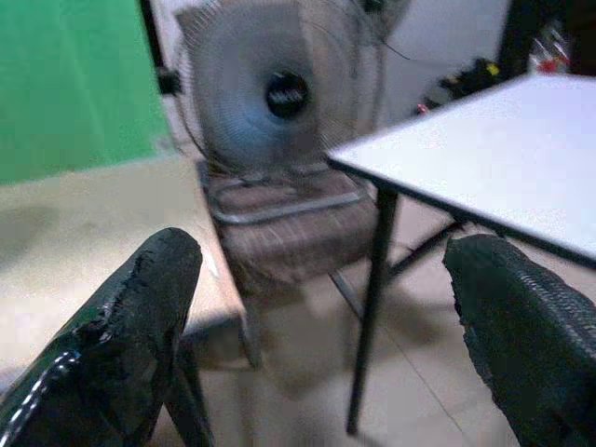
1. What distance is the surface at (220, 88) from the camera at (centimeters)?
74.8 cm.
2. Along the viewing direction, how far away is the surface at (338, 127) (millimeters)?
824 mm.
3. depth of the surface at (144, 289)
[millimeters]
71 mm.
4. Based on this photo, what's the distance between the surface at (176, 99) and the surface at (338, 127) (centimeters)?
35.0 cm.
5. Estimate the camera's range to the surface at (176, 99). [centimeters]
79.1 cm.
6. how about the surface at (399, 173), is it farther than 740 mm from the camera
No.
